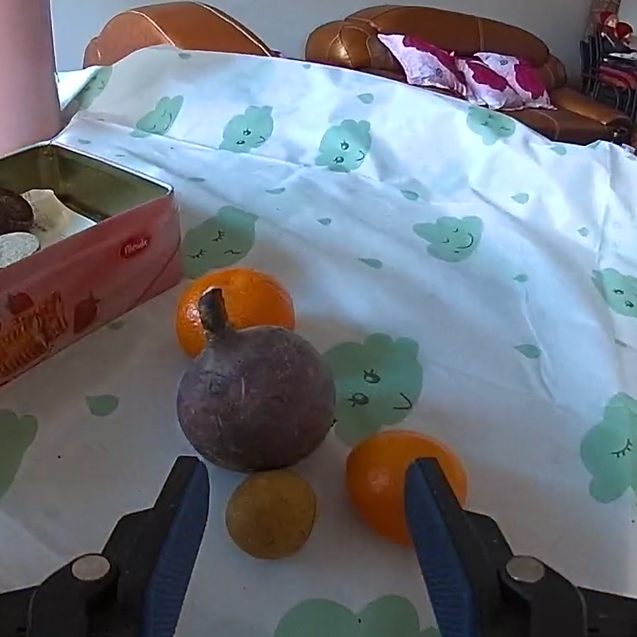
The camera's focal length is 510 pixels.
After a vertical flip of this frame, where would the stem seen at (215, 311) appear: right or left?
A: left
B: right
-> A: left
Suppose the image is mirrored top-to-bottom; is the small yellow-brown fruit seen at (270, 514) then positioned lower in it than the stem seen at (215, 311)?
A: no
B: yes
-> A: no
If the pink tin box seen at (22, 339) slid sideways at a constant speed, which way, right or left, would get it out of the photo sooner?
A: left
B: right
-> A: left
